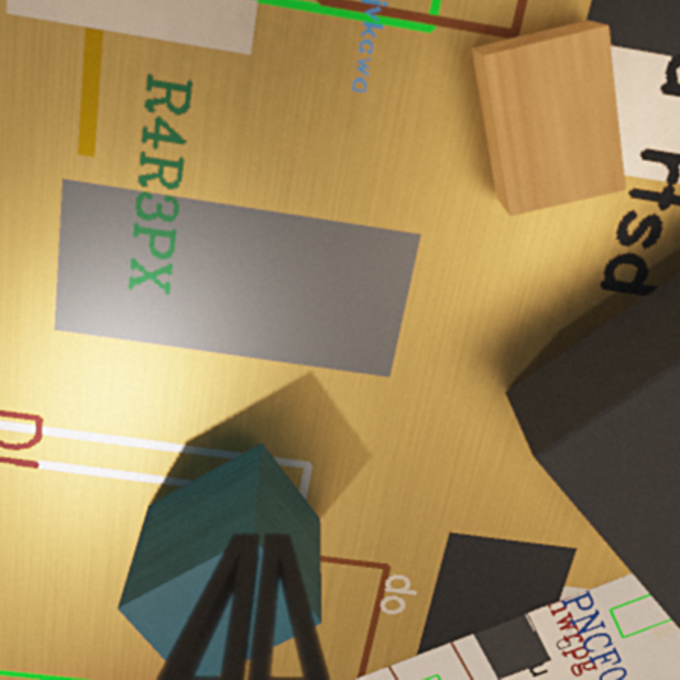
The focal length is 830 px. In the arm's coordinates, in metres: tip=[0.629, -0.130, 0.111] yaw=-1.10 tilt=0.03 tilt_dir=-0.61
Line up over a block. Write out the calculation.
Block: pixel (199, 539)
Where the gripper would land: (285, 267)
Gap right in the picture ≈ -0.023 m
Gap up in the picture ≈ -0.067 m
Picture right, in the arm's axes = (cos(yaw), sin(yaw)) = (cos(-1.10), sin(-1.10)) = (0.454, -0.891)
Picture up, in the arm's axes = (-sin(yaw), cos(yaw)) = (0.891, 0.454)
Move = gap right · picture right + gap up · picture up = -0.023 · (0.454, -0.891) + (-0.067) · (0.891, 0.454) = (-0.070, -0.010) m
New position = tip + move = (0.629, -0.130) + (-0.070, -0.010) = (0.559, -0.140) m
Length of the move = √((-0.070)² + (-0.010)²) = 0.071 m
Already lined up (within 0.02 m)? 0.071 ≥ 0.02, so no
